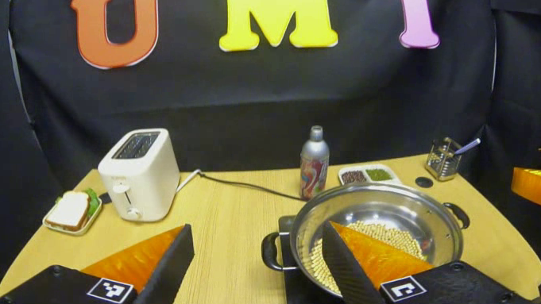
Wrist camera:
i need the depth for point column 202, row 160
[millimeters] Estimated at 768mm.
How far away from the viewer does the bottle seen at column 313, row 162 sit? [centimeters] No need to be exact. Its depth is about 53cm.
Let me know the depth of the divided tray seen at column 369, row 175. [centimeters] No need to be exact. 60cm from the camera.
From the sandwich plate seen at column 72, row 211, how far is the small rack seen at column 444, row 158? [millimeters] Around 910mm, point to point.
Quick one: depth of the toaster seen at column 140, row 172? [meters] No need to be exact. The depth is 0.44m.
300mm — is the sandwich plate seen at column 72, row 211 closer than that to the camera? No
